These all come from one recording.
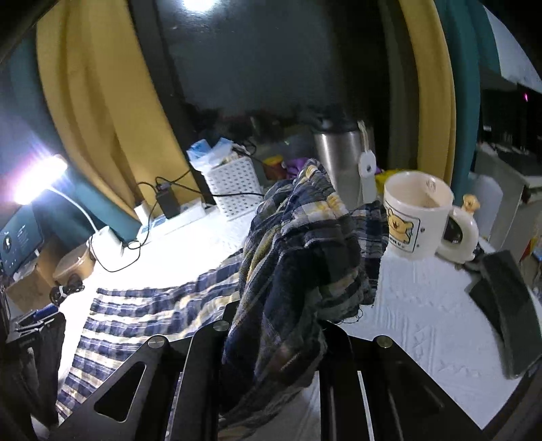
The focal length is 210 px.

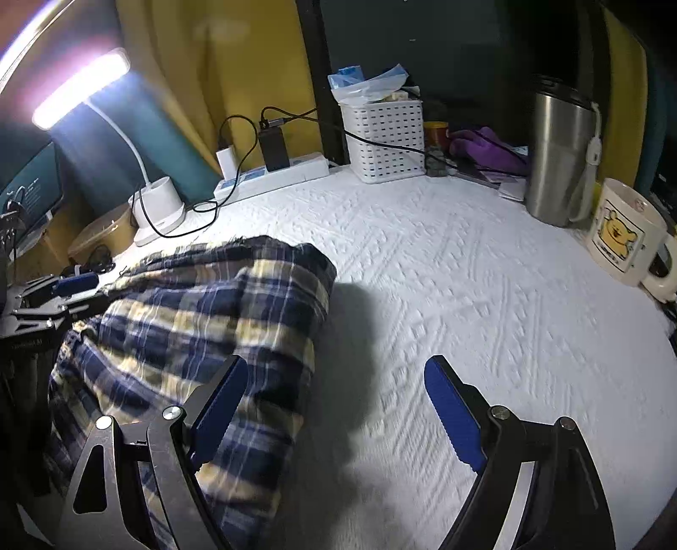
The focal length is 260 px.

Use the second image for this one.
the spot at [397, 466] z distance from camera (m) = 0.11
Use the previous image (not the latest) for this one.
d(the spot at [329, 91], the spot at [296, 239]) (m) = 0.54
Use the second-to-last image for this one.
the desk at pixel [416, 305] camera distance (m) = 0.18
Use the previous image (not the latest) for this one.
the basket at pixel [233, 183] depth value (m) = 0.38
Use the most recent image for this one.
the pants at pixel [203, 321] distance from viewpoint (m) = 0.14
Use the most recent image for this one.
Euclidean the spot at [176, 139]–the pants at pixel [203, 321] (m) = 0.33
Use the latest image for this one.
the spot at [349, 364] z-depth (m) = 0.16
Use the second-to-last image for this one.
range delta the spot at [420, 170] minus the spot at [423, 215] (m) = 0.29
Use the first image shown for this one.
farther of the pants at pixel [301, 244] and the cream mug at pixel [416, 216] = cream mug
